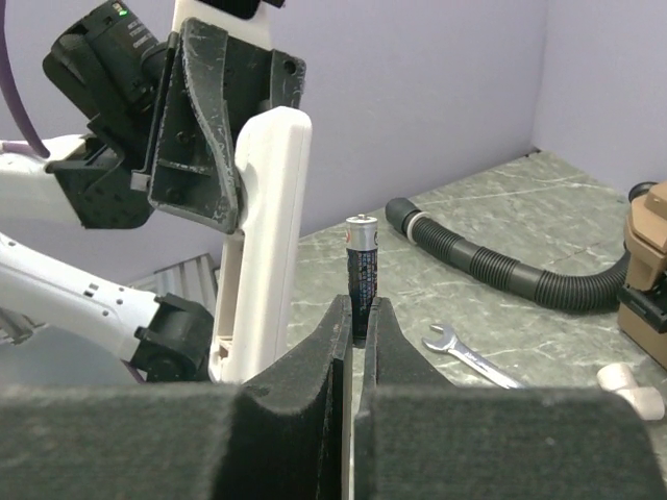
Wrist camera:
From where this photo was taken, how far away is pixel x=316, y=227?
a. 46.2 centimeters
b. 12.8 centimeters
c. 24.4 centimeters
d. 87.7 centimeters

d

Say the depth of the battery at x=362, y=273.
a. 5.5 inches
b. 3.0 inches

a

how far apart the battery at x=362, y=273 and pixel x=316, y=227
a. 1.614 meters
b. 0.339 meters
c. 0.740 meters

c

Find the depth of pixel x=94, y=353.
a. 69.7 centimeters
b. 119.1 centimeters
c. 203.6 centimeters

a

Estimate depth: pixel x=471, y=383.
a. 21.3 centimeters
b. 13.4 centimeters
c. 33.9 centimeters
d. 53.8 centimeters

d

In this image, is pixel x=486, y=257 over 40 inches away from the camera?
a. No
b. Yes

a

